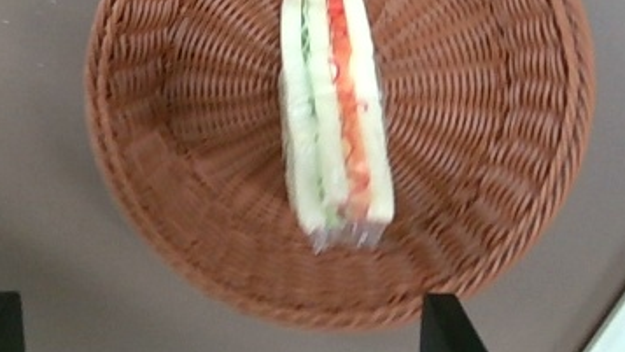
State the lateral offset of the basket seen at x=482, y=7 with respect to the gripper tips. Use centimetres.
13.9 cm to the right.

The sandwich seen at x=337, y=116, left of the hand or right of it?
Right.

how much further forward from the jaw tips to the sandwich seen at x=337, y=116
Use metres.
About 0.190 m.

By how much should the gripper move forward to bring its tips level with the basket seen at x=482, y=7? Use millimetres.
About 265 mm.

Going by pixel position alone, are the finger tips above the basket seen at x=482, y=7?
No.

